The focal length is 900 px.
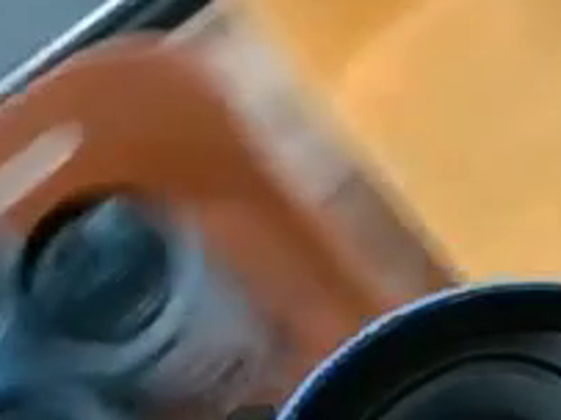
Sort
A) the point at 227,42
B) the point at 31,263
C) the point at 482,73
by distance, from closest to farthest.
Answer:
1. the point at 31,263
2. the point at 482,73
3. the point at 227,42

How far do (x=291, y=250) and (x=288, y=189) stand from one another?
65mm

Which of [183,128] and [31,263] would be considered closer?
[31,263]

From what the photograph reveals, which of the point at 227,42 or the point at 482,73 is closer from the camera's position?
the point at 482,73

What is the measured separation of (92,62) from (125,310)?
4.73 inches

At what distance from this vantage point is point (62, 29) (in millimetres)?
1584

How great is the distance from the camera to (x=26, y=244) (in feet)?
0.997

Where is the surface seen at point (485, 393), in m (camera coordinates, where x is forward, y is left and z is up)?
(0.082, -0.019, -0.017)

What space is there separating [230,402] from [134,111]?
0.125 meters

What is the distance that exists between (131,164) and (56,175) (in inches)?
1.25

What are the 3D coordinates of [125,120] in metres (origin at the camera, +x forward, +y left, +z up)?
(0.388, 0.061, 0.036)

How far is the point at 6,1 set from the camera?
1.633 metres

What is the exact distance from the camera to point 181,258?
0.288m

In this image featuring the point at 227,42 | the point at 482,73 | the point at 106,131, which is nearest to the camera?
the point at 106,131

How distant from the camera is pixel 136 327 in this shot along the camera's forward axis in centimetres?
28.4

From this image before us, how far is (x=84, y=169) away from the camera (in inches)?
15.74

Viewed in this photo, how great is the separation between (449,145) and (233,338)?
0.167 m

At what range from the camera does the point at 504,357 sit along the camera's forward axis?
3.25 inches

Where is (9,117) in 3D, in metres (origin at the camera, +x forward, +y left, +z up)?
(0.369, 0.101, 0.034)

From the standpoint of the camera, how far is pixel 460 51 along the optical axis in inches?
17.96

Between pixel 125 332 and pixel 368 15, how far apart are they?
235 millimetres

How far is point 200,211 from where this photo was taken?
452mm
